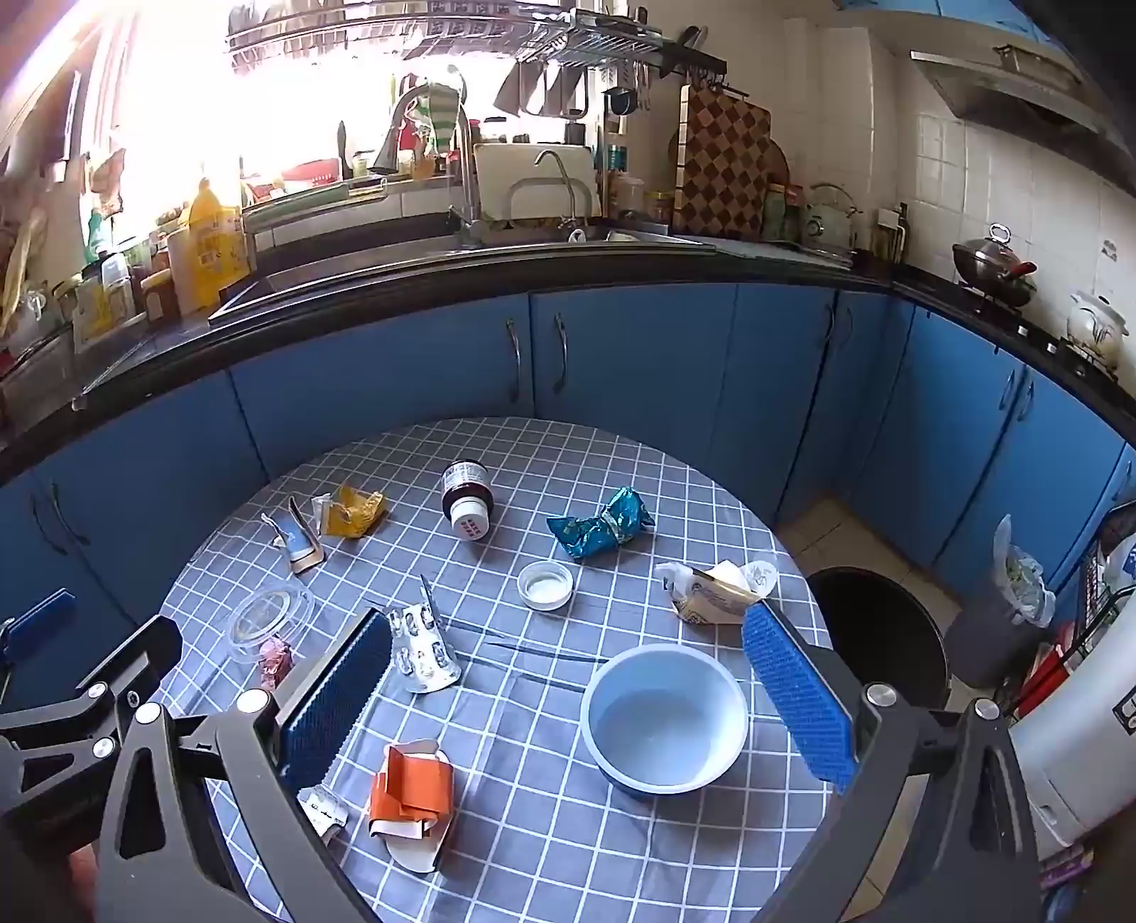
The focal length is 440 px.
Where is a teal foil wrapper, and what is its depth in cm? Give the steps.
Location: (621, 520)
Edges: (560, 541), (644, 506)
Apparent span = √((644 − 560)² + (541 − 506)²) = 91 px
True span ≈ 7.5 cm
Depth = focal length × true span ÷ apparent span = 440 × 7.5 ÷ 91 = 36.3 cm
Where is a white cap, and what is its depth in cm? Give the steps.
Location: (467, 514)
Edges: (466, 497), (472, 540)
Apparent span = √((472 − 466)² + (540 − 497)²) = 43 px
True span ≈ 3.5 cm
Depth = focal length × true span ÷ apparent span = 440 × 3.5 ÷ 43 = 35.8 cm
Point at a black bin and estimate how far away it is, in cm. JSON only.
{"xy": [881, 629], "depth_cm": 40.8}
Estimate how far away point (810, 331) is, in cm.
80.1
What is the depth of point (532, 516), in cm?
38.8
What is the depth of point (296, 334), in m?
0.389
